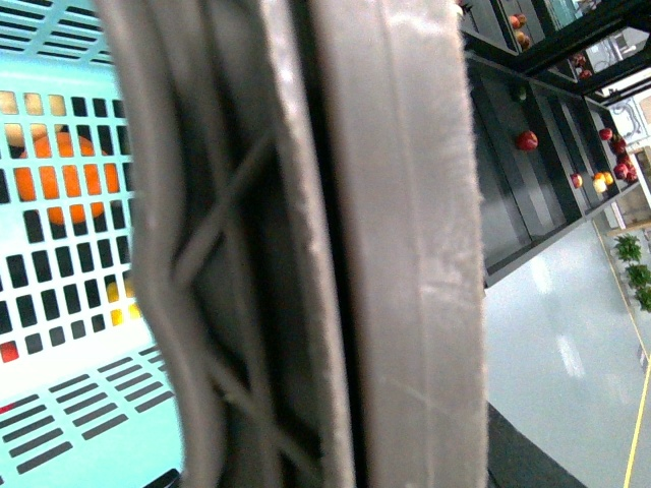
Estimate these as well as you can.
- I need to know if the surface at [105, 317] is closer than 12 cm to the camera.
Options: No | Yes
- No
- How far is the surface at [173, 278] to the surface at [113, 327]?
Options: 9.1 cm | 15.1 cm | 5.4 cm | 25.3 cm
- 25.3 cm
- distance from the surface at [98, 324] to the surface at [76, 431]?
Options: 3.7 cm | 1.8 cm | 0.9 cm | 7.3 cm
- 7.3 cm
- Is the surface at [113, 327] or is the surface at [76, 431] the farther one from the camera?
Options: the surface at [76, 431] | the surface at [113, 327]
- the surface at [113, 327]
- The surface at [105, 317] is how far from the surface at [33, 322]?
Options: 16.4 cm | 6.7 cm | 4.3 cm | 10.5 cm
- 4.3 cm
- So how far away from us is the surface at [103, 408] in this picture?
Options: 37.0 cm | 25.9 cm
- 25.9 cm
